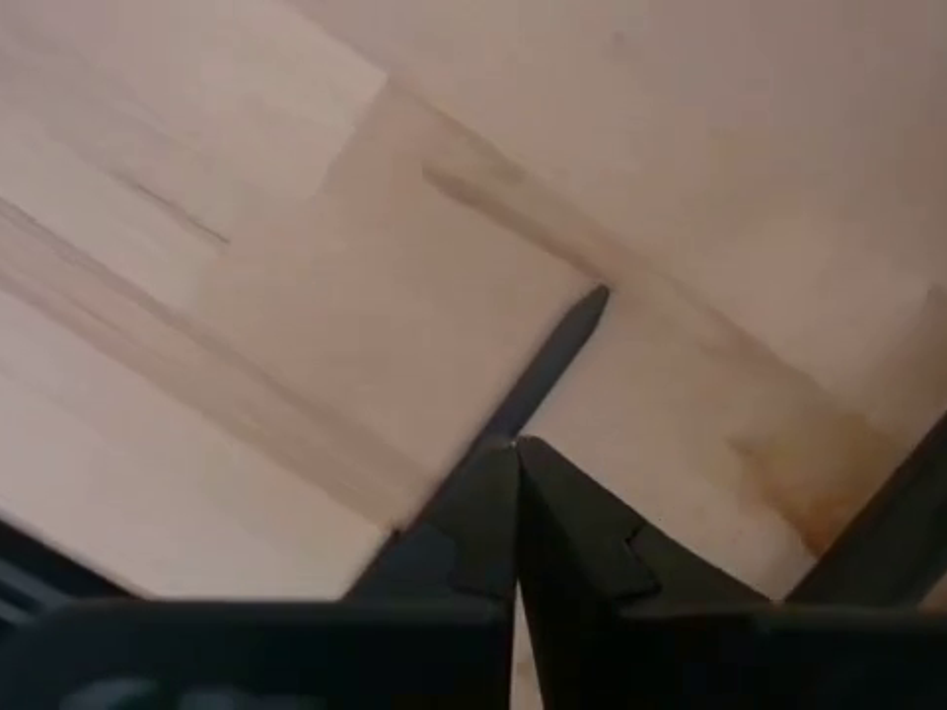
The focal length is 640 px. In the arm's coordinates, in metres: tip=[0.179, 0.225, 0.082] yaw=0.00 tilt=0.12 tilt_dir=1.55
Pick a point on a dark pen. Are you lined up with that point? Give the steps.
Dark pen: pixel (551, 359)
Going straight down, the gripper lands at: (485, 339)
Error right in the picture ≈ 0.021 m
Error up in the picture ≈ -0.007 m
Picture right, in the arm's axes = (cos(yaw), sin(yaw)) = (cos(0.00), sin(0.00)) = (1.000, 0.000)
Picture up, in the arm's axes = (-sin(yaw), cos(yaw)) = (0.000, 1.000)
Move = error right · picture right + error up · picture up = 0.021 · (1.000, 0.000) + (-0.007) · (0.000, 1.000) = (0.021, -0.007) m
Goal = tip + move = (0.179, 0.225) + (0.021, -0.007) = (0.200, 0.218) m
Distance to move = √(0.021² + (-0.007)²) = 0.022 m
Lined up (within 0.02 m)? 0.022 ≥ 0.02, so no
